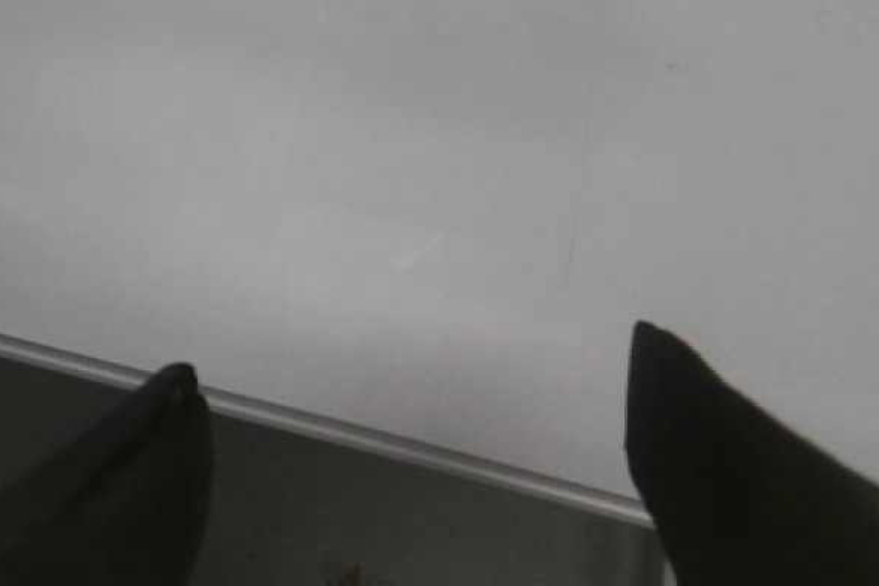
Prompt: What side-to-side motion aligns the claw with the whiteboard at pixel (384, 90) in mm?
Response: left by 12 millimeters

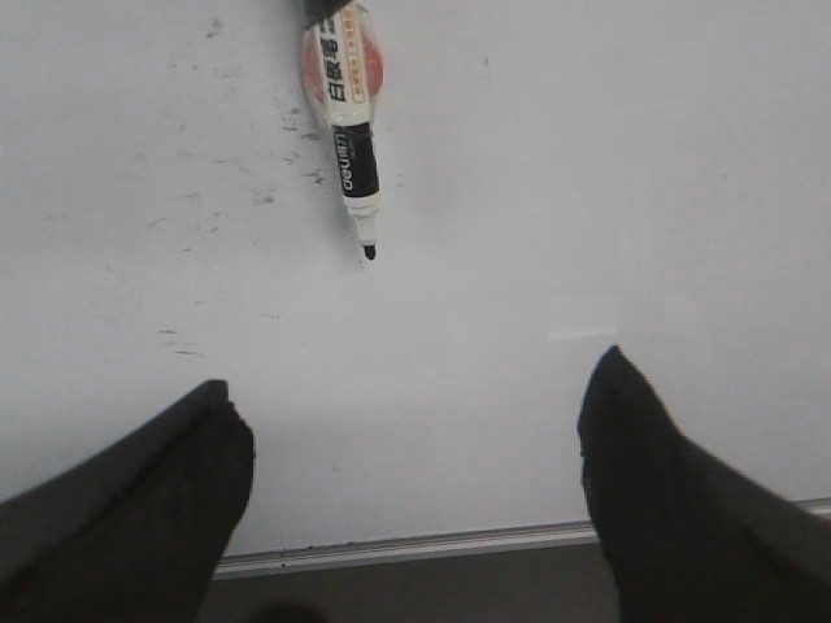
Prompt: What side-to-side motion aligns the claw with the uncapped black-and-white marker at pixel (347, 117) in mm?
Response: left by 22 millimeters

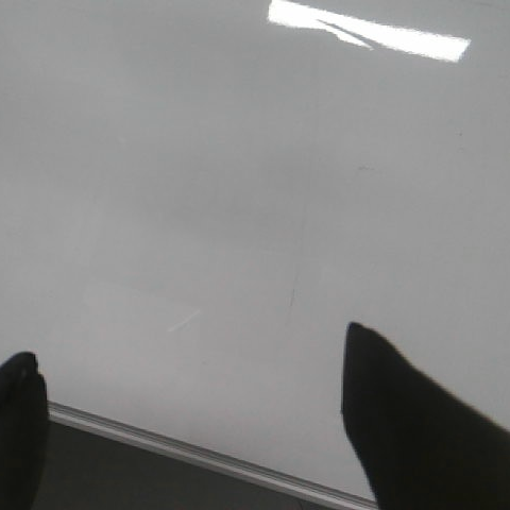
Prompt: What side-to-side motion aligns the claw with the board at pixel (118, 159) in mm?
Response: left by 47 millimeters

